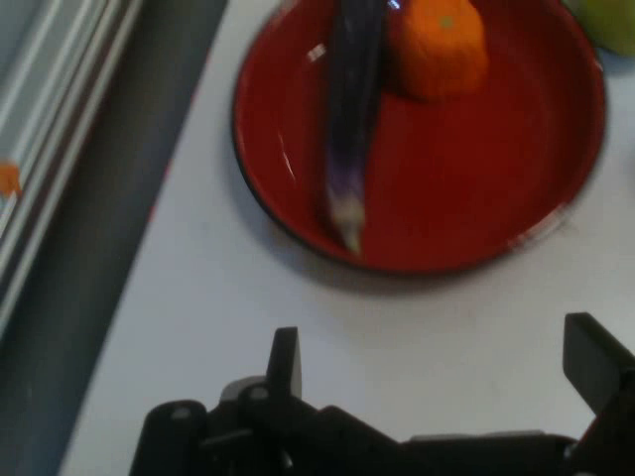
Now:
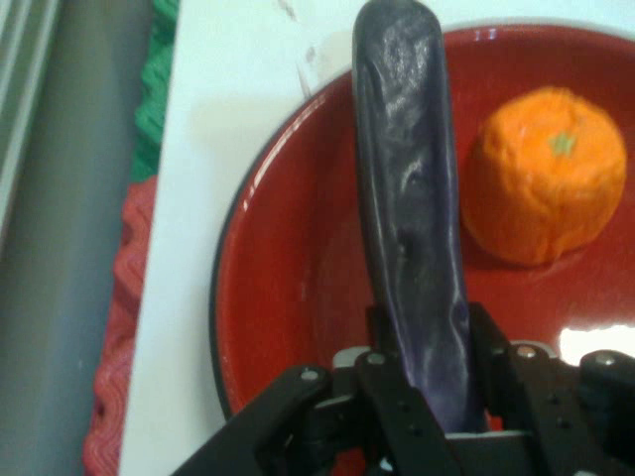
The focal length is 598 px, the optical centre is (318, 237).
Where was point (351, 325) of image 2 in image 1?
[316, 120]
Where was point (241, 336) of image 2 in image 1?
[250, 105]
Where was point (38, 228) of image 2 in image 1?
[147, 60]
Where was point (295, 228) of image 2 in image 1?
[297, 58]
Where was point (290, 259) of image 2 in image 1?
[290, 75]
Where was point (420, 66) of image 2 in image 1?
out of view
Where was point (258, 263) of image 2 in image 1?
[270, 71]
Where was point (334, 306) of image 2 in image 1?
[310, 108]
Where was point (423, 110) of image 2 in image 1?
out of view
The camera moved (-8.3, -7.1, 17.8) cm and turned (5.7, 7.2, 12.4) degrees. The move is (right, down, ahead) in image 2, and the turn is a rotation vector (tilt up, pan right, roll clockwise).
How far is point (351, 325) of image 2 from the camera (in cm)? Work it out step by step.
Match in image 1: (316, 120)
Lens distortion: small
Without the rotation = (316, 120) rotated by (-5.7, -7.2, -12.4) degrees = (223, 191)
Parallax in y = 191 - 325 = -134 px
Pixels from centre = 191 - 237 = -46 px
Depth = (focal length * move down - pixels from centre * move ahead) / parallax = (598 * (-7.1) - (-46) * 17.8) / (-134) = (-4245.8 - (-818.8)) / (-134) = -3427 / (-134) = 25.6 cm
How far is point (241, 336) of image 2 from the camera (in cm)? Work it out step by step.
Match in image 1: (250, 105)
Lens distortion: small
Without the rotation = (250, 105) rotated by (-5.7, -7.2, -12.4) degrees = (154, 189)
Parallax in y = 189 - 336 = -147 px
Pixels from centre = 189 - 237 = -48 px
Depth = (focal length * move down - pixels from centre * move ahead) / parallax = (598 * (-7.1) - (-48) * 17.8) / (-147) = (-4245.8 - (-854.4)) / (-147) = -3391.4 / (-147) = 23.1 cm
